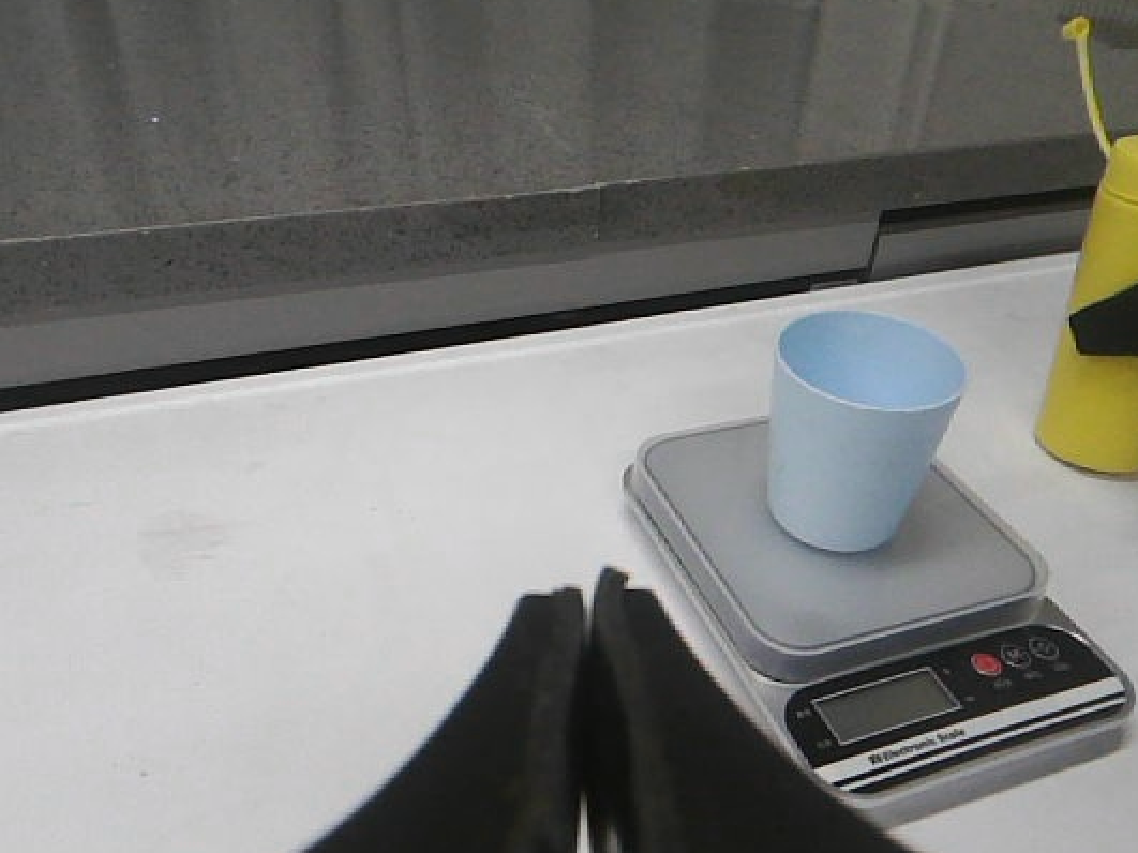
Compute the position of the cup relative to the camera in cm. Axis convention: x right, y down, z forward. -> 12.3, -1.4, 45.8
